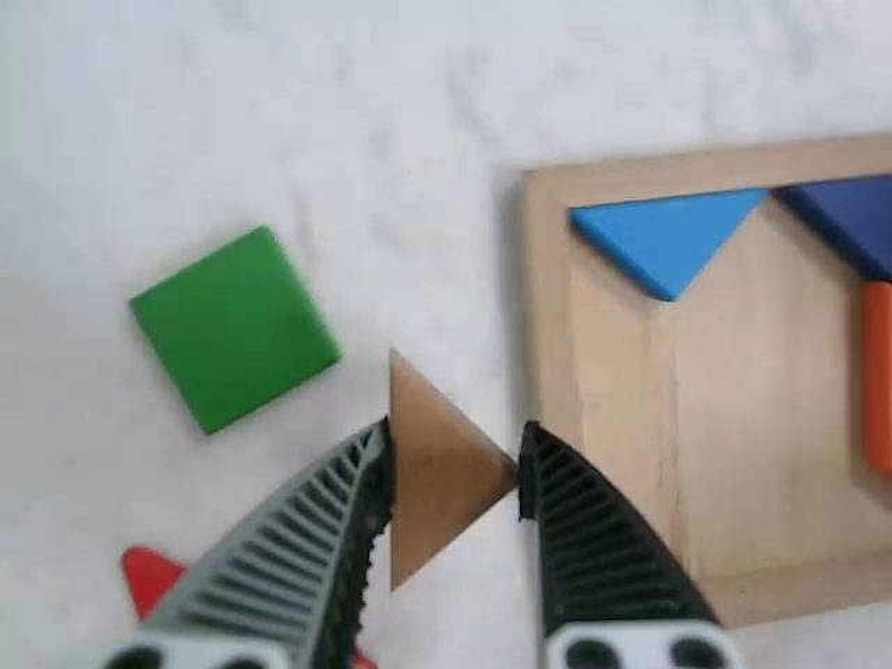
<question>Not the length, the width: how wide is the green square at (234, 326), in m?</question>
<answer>0.037 m</answer>
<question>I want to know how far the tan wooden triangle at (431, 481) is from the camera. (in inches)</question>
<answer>4.4 in</answer>
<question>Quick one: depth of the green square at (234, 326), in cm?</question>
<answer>14.4 cm</answer>
